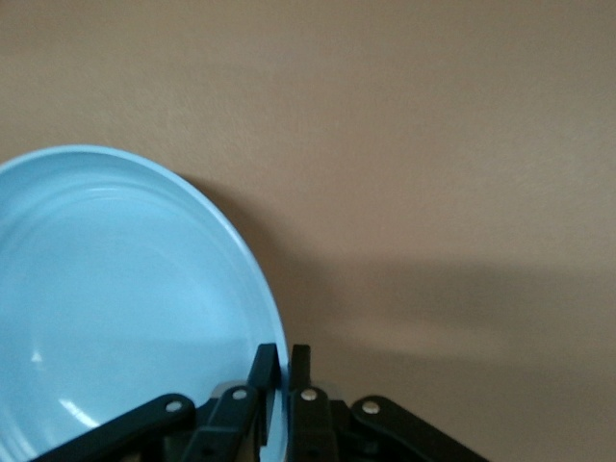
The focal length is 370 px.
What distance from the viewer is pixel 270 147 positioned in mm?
185

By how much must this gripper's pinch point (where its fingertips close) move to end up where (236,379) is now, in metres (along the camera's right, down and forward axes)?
(-0.025, 0.011, 0.015)

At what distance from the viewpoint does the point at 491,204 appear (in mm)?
184

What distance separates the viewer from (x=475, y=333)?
189mm

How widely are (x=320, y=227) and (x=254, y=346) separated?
2.56 inches

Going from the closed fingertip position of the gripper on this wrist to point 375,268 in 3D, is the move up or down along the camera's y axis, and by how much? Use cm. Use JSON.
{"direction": "up", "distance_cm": 4.2}

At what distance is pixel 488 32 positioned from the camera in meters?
0.179

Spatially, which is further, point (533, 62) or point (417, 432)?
point (533, 62)

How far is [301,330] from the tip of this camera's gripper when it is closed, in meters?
0.029

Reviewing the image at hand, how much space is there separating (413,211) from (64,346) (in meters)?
0.191

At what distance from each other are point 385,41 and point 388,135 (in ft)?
0.148

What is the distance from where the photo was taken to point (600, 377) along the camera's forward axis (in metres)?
0.188

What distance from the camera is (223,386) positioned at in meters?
0.181

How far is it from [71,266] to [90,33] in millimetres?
117

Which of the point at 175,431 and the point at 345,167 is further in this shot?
the point at 345,167

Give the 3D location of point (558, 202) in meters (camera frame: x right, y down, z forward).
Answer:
(0.123, -0.015, 0.183)

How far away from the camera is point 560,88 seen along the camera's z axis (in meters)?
0.179

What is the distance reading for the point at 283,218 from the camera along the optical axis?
0.614ft

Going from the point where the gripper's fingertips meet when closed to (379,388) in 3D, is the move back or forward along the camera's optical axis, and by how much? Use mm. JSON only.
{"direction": "forward", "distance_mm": 28}

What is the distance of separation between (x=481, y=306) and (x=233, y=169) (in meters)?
0.143

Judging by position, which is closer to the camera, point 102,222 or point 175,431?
point 175,431

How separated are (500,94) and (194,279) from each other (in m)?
0.174

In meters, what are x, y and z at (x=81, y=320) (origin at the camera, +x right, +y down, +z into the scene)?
(-0.117, 0.045, 0.188)

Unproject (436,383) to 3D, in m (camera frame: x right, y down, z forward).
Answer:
(0.065, 0.078, 0.191)

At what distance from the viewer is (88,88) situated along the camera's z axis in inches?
7.31
